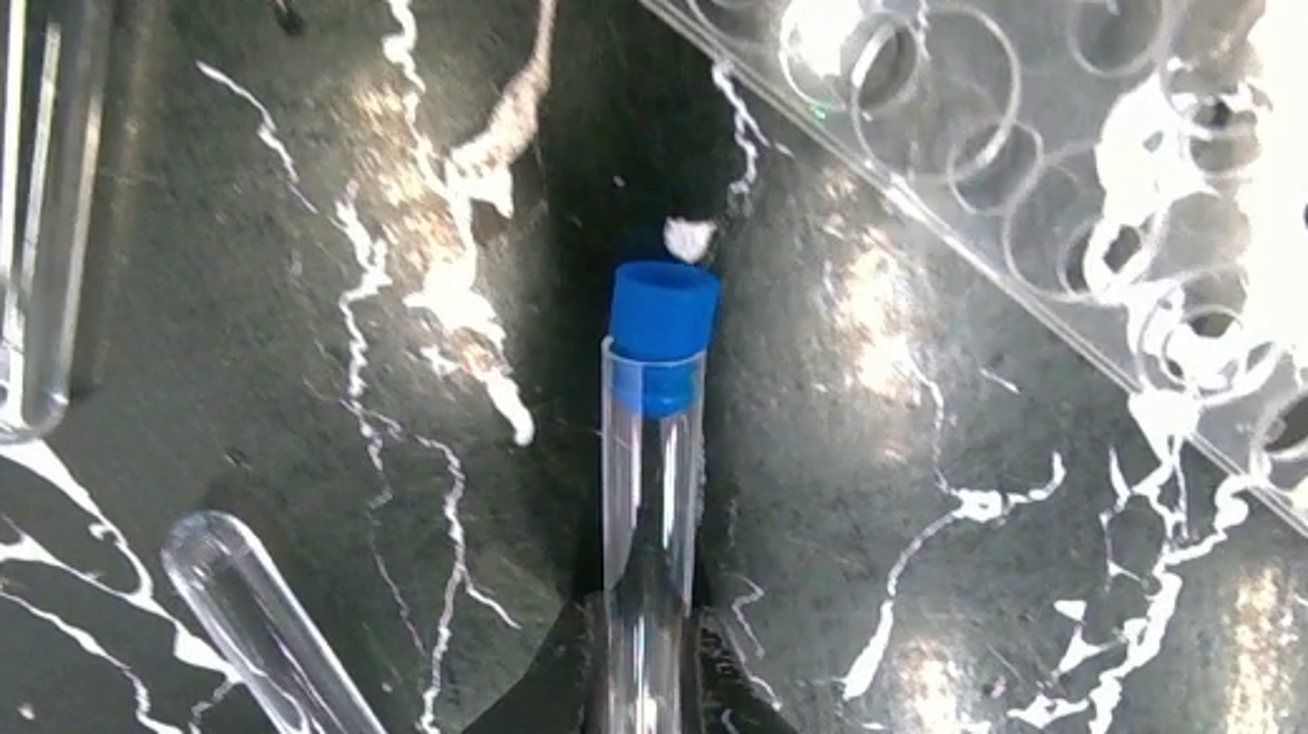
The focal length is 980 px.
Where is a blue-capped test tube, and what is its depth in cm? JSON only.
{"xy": [660, 325], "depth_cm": 11.9}
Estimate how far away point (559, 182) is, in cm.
11.9
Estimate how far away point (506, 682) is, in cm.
15.7
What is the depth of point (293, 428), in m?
0.134
